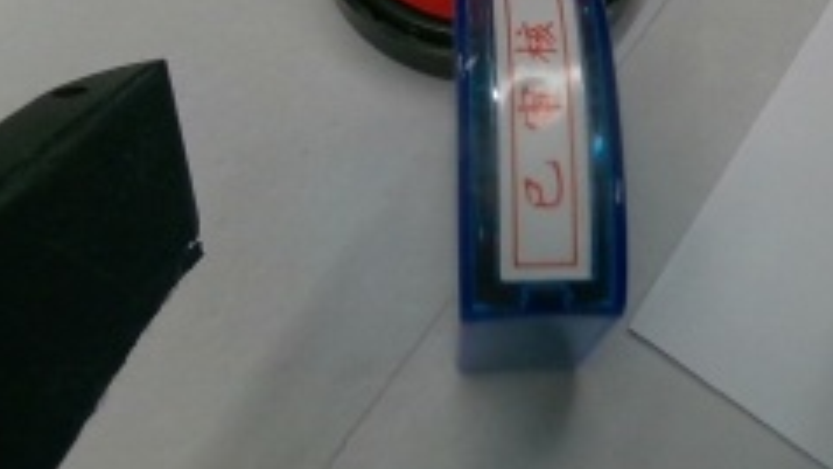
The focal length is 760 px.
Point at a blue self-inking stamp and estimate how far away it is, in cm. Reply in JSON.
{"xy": [544, 218], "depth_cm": 8.6}
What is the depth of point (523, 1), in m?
0.095
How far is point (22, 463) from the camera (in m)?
0.064
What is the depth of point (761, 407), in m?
0.134
